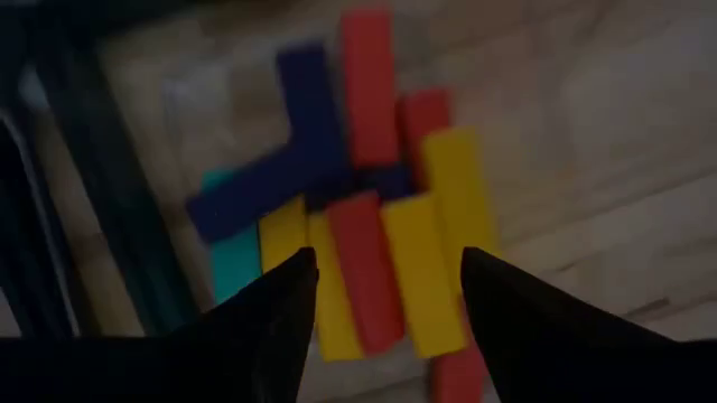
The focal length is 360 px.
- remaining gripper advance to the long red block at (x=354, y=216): 0.060 m.
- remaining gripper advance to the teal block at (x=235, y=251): 0.064 m.
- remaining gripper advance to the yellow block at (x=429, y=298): 0.048 m.
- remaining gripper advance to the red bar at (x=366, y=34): 0.099 m.
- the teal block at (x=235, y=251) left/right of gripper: Left.
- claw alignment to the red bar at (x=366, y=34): Left by 0.008 m, up by 0.074 m.
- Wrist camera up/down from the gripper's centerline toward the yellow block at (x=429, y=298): Down.
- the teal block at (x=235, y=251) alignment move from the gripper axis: Left by 0.072 m, down by 0.028 m.
